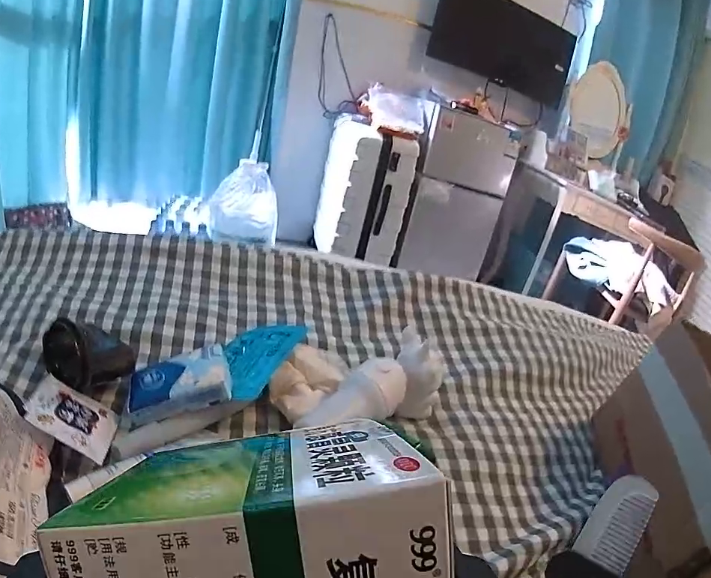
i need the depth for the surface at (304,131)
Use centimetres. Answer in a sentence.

Along the camera's viewing axis, the surface at (304,131) is 198.1 cm out.

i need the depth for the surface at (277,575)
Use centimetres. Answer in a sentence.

Along the camera's viewing axis, the surface at (277,575) is 6.7 cm out.

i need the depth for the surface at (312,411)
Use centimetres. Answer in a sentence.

Along the camera's viewing axis, the surface at (312,411) is 30.6 cm out.

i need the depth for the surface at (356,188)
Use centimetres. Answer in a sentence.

Along the camera's viewing axis, the surface at (356,188) is 173.0 cm out.

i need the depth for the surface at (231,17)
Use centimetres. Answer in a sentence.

Along the camera's viewing axis, the surface at (231,17) is 172.3 cm out.

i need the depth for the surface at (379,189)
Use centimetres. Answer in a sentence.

Along the camera's viewing axis, the surface at (379,189) is 174.5 cm out.

